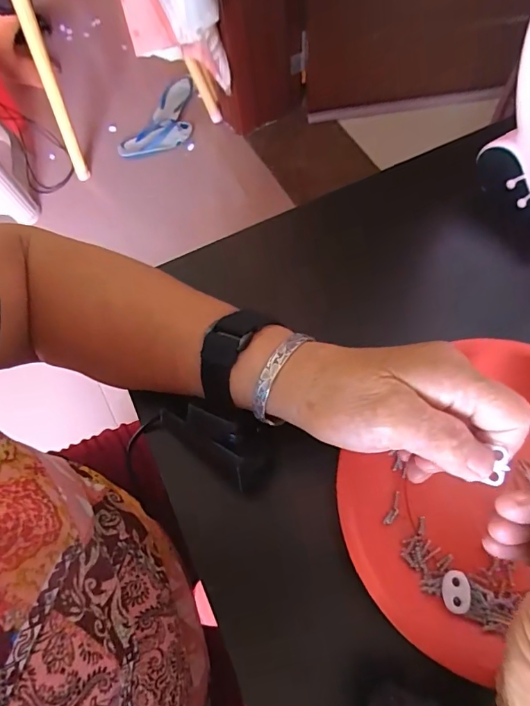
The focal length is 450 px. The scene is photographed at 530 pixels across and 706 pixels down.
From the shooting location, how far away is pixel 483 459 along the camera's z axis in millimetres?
204

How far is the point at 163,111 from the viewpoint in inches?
60.53

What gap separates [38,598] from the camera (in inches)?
8.86

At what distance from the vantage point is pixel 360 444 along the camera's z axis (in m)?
0.208

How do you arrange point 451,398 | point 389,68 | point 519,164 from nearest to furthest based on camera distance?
1. point 451,398
2. point 519,164
3. point 389,68

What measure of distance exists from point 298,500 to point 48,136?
59.29 inches

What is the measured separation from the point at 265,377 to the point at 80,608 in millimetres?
161

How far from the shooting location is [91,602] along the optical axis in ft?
0.829

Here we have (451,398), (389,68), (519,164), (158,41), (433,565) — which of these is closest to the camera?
(451,398)

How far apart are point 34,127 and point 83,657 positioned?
1.611m

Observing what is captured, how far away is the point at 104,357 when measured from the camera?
11.60 inches

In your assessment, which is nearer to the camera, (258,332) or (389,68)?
(258,332)

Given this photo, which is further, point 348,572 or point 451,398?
point 348,572

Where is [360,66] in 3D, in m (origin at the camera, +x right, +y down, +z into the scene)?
(0.322, -0.957, 1.533)

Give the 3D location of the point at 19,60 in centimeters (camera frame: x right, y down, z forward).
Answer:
(-81.4, -96.9, 154.9)

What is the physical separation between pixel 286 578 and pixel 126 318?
0.808 feet

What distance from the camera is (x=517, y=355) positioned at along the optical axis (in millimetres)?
299

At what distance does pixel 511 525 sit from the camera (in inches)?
8.51

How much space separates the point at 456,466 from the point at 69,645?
0.209 meters

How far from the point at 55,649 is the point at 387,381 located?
0.674ft

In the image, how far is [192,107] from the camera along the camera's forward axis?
155.5 centimetres

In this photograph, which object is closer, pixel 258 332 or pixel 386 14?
pixel 258 332

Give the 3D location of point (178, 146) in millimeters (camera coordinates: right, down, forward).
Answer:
(-280, -671, 1498)
